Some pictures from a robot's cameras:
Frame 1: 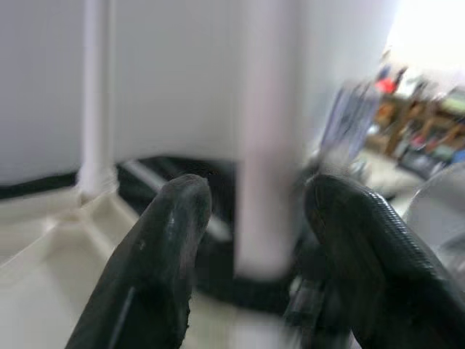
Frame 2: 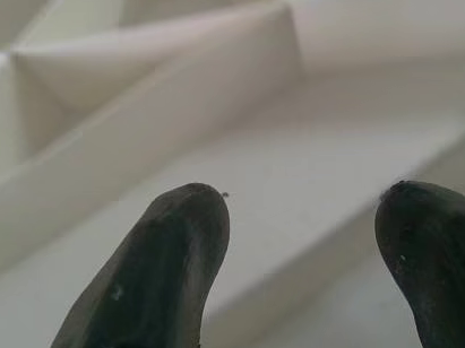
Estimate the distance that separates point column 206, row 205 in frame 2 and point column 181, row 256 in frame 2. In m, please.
0.018 metres

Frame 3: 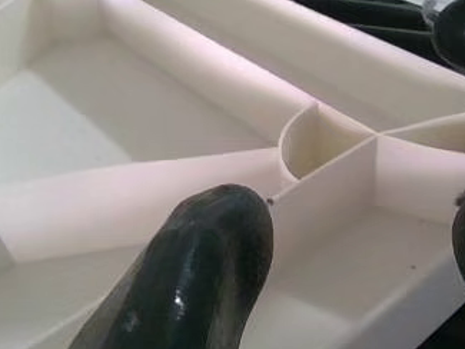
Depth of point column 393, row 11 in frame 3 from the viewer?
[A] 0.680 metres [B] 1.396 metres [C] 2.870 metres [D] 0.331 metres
[D]

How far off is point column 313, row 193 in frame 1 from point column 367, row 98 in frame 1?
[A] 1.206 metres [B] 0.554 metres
[A]

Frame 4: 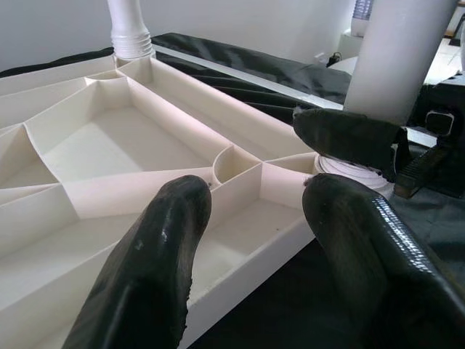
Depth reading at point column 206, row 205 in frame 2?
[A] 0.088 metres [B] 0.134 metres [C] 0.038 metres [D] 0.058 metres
[A]

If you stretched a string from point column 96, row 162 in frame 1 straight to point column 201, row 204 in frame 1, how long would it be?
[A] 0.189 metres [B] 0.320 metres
[B]

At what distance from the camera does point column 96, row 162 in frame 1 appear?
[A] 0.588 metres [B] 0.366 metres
[B]

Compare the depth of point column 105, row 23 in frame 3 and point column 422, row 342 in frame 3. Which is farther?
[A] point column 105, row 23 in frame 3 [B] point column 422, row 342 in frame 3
[A]

